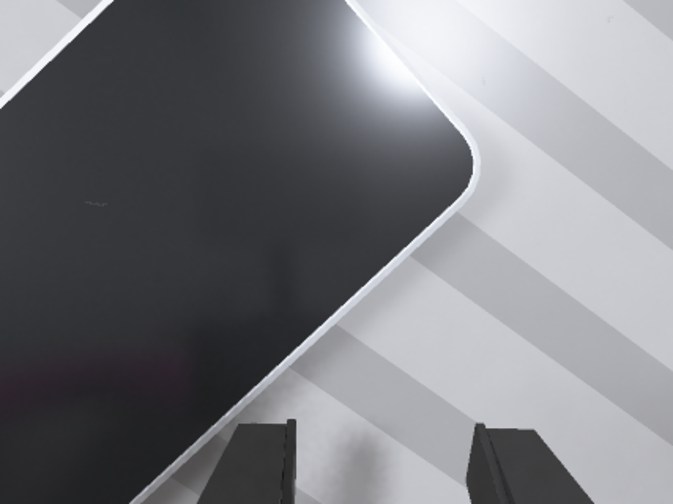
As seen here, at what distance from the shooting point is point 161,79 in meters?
0.123

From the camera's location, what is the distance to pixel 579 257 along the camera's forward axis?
5.57 inches

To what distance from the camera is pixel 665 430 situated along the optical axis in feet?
0.482

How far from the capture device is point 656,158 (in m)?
0.141

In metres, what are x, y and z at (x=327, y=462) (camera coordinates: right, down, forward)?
(-0.002, 0.047, 0.141)

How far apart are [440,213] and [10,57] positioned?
9.2 cm

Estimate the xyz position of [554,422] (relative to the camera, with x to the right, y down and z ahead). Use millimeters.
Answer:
(49, 38, 144)

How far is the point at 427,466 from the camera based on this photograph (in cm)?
14.3

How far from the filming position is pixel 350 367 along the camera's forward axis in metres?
0.139

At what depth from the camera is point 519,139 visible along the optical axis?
0.138 meters

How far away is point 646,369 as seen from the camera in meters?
0.145

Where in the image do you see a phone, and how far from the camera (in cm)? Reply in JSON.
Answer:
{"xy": [112, 271], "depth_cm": 12.5}

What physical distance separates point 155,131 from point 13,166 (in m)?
0.028
